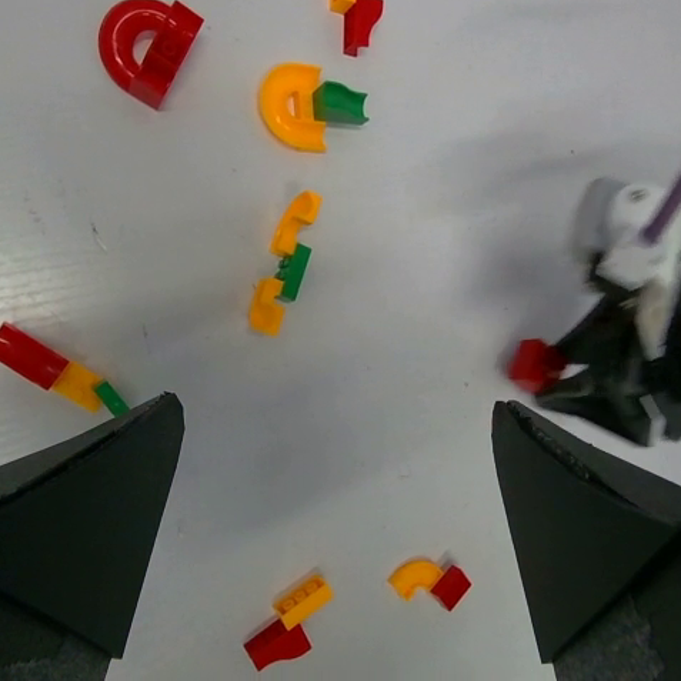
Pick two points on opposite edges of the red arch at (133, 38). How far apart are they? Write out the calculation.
Real size ~ 4.1 cm
Edge pixels: (102, 23), (181, 62)
Size in the image = sqrt((181 - 102)**2 + (62 - 23)**2) = 88 px
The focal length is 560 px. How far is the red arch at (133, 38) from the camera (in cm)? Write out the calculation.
Distance = focal length * real size / size in the image = 560 * 4.1 / 88 = 26.1 cm
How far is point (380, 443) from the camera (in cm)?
35.7
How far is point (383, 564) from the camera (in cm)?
36.0
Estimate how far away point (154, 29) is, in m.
0.276
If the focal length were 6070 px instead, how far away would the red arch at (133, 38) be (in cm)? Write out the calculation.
Distance = focal length * real size / size in the image = 6070 * 4.1 / 88 = 282.8 cm
